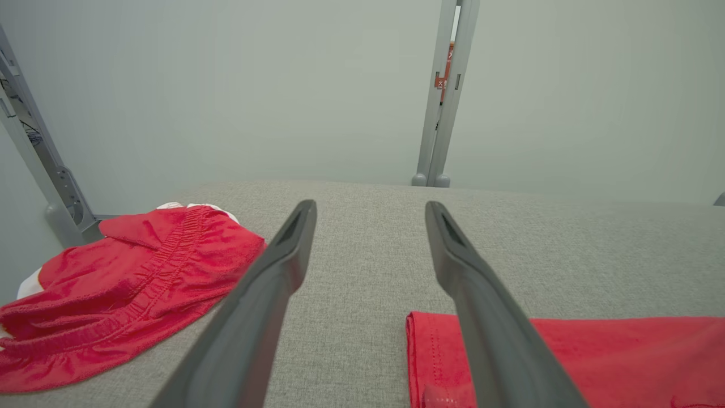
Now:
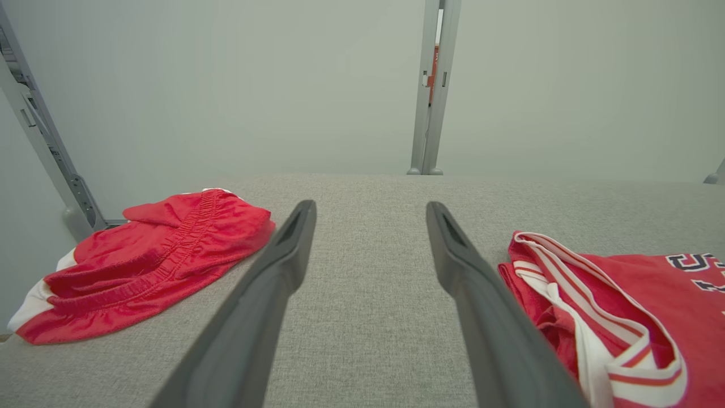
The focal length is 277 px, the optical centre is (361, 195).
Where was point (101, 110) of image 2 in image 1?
[89, 100]
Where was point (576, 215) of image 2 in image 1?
[606, 245]
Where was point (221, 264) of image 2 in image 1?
[204, 301]
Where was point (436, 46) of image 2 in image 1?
[451, 44]
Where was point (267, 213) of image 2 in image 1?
[260, 240]
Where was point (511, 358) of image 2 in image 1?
on the gripper
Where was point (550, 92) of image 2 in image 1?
[568, 100]
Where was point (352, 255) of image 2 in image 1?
[358, 291]
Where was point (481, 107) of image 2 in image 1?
[495, 113]
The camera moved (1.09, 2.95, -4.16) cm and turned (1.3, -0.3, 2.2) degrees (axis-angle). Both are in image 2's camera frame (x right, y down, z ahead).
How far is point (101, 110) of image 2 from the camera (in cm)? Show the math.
In image 1: (89, 100)
Lens distortion: too large to triangulate
Depth by eye ≈ 69.5 cm
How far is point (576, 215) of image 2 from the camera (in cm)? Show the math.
In image 1: (606, 245)
Lens distortion: too large to triangulate
Depth by eye ≈ 35.2 cm
